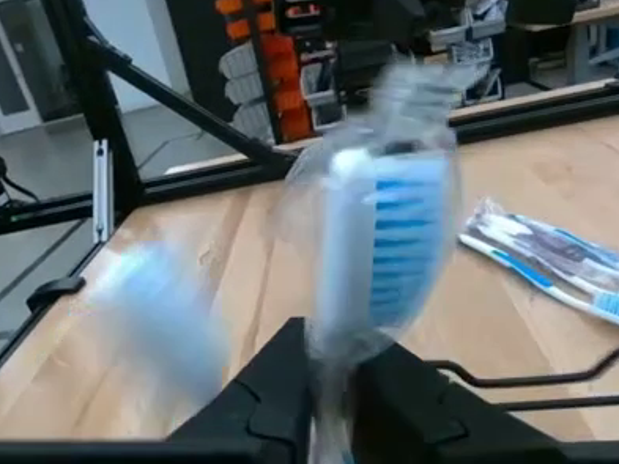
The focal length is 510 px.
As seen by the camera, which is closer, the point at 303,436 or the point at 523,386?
the point at 303,436

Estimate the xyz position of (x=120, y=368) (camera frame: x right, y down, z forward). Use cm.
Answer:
(-14.7, 10.6, 38.0)

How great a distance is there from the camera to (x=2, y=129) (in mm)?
5012

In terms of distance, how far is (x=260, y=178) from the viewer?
714 mm

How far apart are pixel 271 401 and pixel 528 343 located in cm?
29.7

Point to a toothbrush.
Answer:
(380, 249)

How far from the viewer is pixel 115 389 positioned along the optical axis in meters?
0.36

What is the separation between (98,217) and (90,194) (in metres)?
0.13

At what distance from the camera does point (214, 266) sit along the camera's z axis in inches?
20.06

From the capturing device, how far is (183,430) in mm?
59

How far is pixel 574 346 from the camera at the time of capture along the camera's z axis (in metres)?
0.31

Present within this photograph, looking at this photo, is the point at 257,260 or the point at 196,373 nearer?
the point at 196,373

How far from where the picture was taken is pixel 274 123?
281.9 cm

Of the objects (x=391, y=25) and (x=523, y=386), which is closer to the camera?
(x=391, y=25)

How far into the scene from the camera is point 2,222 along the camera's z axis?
753 millimetres

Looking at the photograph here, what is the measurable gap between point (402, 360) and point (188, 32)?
4.92 metres

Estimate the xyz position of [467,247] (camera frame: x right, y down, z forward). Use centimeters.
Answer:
(13.4, 1.4, 44.4)

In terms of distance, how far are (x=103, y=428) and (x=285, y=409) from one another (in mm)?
310
